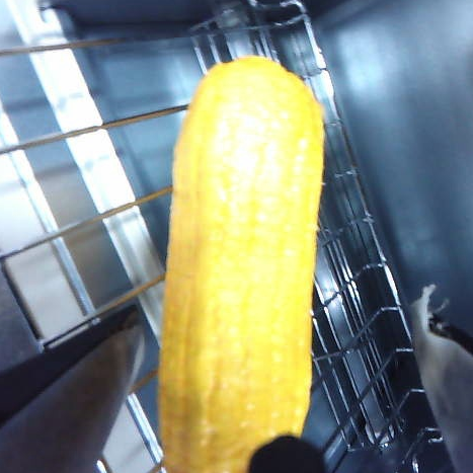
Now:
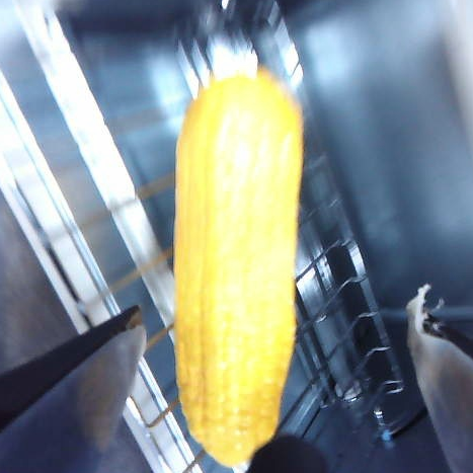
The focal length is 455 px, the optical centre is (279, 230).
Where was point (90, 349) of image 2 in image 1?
on the gripper
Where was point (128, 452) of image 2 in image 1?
out of view
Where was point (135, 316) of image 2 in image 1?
on the gripper
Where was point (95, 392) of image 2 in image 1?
on the gripper
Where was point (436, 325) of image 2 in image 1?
on the gripper
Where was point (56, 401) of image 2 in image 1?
on the gripper
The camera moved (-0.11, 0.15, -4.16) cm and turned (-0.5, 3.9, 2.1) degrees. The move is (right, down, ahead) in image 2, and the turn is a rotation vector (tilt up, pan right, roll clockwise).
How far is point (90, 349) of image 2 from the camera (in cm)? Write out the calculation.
In image 1: it moves with the camera, so can't triangulate
Estimated depth ≈ 10.0 cm
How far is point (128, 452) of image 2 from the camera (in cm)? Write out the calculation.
In image 1: out of view, so can't triangulate
Estimated depth ≈ 23.0 cm
